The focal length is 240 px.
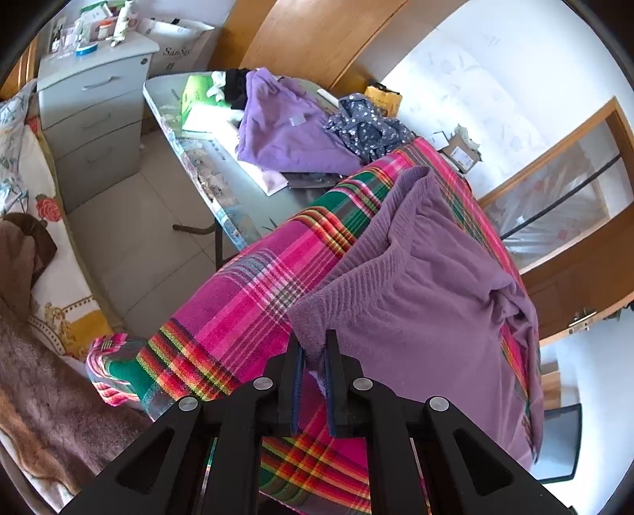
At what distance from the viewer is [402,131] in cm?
41.2

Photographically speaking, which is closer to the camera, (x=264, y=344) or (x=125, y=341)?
(x=264, y=344)

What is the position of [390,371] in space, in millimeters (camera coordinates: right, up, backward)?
(49, -65, -147)

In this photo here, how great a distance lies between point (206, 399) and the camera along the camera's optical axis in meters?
0.100

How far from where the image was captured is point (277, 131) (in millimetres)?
347

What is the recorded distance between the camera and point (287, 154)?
13.51 inches

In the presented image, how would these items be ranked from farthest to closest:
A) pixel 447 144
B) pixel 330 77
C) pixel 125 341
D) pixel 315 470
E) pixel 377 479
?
pixel 447 144
pixel 330 77
pixel 125 341
pixel 315 470
pixel 377 479

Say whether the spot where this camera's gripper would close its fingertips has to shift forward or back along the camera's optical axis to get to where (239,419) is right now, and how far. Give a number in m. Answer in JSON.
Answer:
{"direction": "back", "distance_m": 0.070}

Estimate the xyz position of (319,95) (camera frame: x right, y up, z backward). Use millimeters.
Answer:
(11, 562, -627)

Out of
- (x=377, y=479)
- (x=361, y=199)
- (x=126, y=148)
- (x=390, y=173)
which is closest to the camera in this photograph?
(x=377, y=479)

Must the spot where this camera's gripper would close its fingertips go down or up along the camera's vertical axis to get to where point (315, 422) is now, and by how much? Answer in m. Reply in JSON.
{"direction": "down", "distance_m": 0.051}

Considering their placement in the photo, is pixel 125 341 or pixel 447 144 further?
pixel 447 144

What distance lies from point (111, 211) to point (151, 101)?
24.99 inches

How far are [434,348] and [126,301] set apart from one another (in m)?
0.865

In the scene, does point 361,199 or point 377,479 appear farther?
point 361,199

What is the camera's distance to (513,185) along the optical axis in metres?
1.057

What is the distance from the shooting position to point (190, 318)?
0.374 ft

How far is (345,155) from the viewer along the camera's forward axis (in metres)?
0.415

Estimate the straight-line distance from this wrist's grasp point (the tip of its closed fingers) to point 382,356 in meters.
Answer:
0.050

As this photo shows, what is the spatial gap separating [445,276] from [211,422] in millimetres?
234

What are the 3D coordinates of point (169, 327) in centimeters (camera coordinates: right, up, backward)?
(-7.6, -2.8, -10.8)

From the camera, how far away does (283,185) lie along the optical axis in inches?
13.98

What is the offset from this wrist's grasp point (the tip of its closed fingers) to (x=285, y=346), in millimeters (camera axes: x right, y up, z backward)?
(-18, -7, -4)

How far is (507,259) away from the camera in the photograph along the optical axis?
549 mm

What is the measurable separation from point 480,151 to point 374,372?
1.524m

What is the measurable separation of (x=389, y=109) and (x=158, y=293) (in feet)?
4.703

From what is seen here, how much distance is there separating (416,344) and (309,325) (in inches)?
3.75
